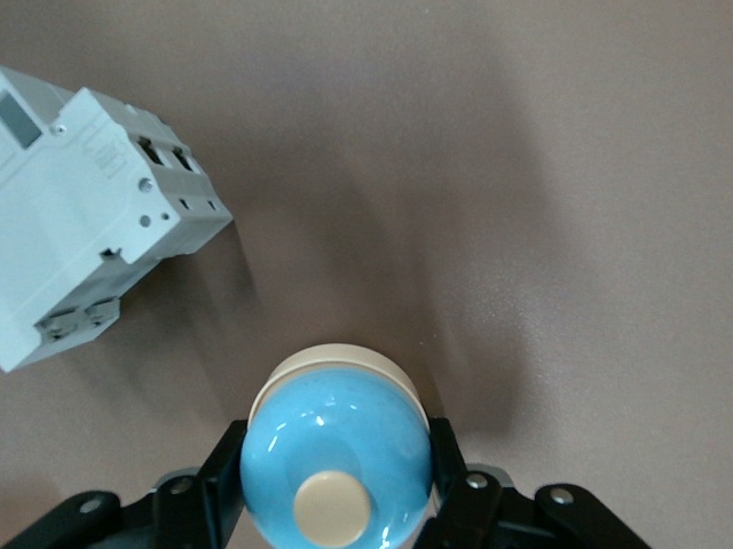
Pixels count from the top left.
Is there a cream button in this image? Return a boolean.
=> True
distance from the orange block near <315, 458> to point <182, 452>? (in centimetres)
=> I can't see the orange block here.
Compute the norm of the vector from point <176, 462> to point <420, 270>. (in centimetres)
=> 11.6 cm.
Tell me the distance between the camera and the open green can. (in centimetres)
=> The camera can't see the open green can from here.
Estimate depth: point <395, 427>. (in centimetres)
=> 12.4 cm.
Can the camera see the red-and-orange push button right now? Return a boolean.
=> False
